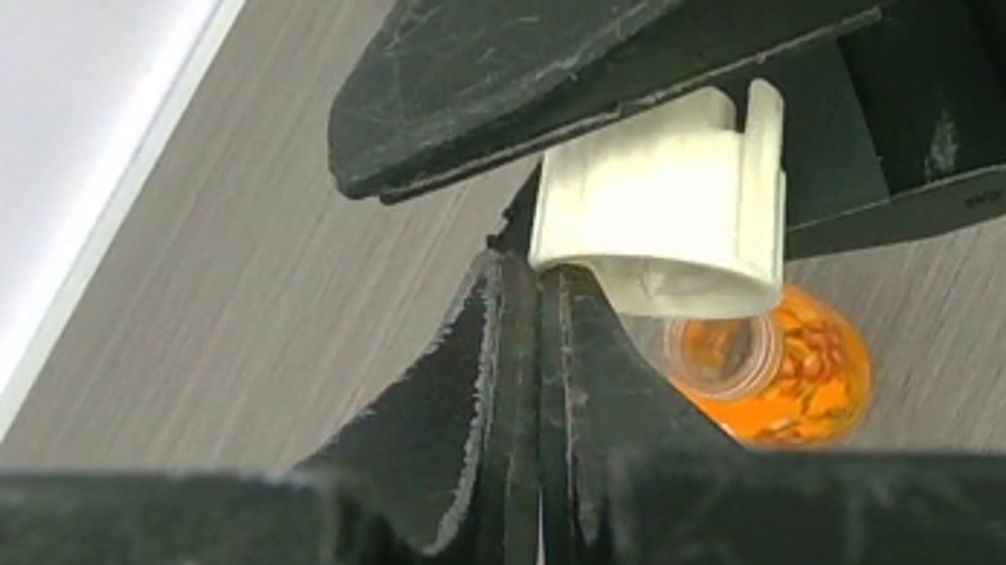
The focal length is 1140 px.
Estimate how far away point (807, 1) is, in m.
0.11
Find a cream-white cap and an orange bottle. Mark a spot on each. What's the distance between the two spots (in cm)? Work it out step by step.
Cream-white cap: at (665, 204), depth: about 14.1 cm
Orange bottle: at (787, 378), depth: about 38.4 cm
Gap in the image plane: about 9.6 cm
Depth gap = 38.4 - 14.1 = 24.3 cm
Total distance = sqrt(gap in the image plane^2 + depth gap^2) = sqrt(9.6^2 + 24.3^2) = 26.1 cm
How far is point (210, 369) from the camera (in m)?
0.62
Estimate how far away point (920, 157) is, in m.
0.16
